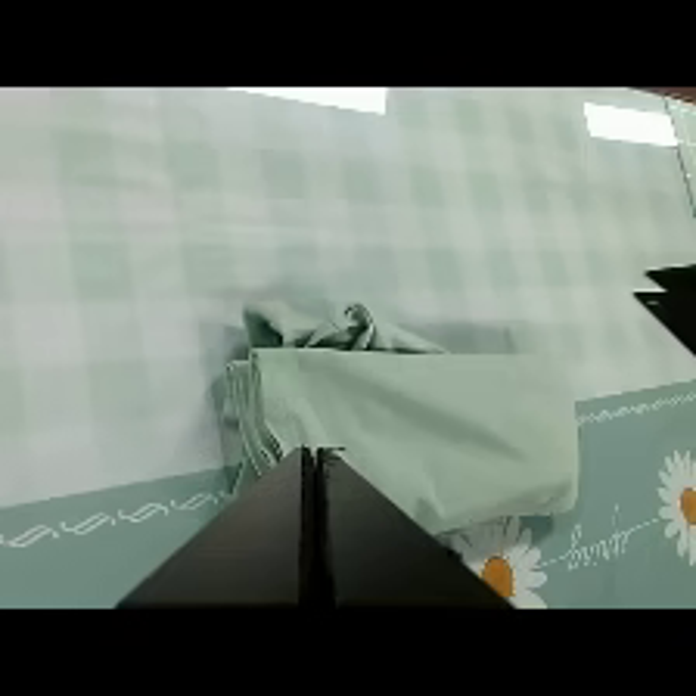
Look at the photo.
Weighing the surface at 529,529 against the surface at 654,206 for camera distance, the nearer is the surface at 529,529.
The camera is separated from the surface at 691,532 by 31.1 inches.
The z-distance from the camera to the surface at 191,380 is 19.3 inches.
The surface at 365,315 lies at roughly 22.8 inches from the camera.
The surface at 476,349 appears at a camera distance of 25.9 inches.
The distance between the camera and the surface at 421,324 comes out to 24.6 inches.
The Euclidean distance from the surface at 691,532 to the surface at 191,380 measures 23.1 inches.
